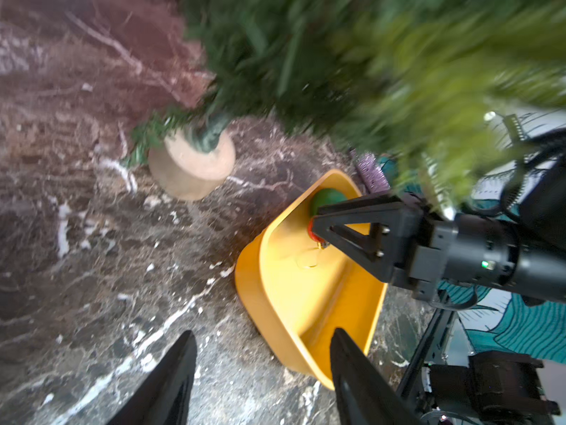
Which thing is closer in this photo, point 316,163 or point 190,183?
point 190,183

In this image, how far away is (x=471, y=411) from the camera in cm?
37.0

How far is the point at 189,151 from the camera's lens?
0.206 m

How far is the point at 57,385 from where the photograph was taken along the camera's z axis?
0.142 metres

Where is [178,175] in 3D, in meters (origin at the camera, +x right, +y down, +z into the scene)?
(-0.095, -0.032, 0.206)

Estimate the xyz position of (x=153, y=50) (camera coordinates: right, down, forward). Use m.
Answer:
(-0.160, -0.187, 0.275)

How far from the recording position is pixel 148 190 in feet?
0.718

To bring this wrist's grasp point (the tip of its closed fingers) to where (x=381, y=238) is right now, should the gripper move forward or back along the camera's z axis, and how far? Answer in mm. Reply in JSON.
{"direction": "forward", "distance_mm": 104}

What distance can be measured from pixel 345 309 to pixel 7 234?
0.333m

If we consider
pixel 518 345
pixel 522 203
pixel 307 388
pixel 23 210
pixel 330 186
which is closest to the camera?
pixel 23 210

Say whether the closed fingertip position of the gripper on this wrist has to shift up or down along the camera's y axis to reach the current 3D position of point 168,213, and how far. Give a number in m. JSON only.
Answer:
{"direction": "up", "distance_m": 0.047}

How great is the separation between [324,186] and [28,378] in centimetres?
33.4

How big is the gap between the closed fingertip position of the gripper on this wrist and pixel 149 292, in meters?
0.144

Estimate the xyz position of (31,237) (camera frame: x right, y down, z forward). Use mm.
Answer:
(-177, 17, 152)

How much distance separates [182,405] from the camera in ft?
0.262

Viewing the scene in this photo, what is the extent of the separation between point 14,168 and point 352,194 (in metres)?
0.371

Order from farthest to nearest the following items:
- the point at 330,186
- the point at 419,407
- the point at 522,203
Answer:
the point at 419,407 → the point at 330,186 → the point at 522,203

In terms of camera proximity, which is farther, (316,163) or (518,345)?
(518,345)

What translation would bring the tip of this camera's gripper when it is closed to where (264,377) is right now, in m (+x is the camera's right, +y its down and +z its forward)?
(-0.011, 0.106, 0.146)

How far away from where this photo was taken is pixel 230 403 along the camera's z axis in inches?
8.32

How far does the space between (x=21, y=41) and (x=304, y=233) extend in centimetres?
34.5

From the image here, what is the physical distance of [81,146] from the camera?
0.624 ft

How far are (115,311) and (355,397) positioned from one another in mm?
180

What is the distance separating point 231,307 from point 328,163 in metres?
0.329

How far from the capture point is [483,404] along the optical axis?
34.9 cm

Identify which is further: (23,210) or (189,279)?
(189,279)

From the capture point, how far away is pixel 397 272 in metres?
0.199
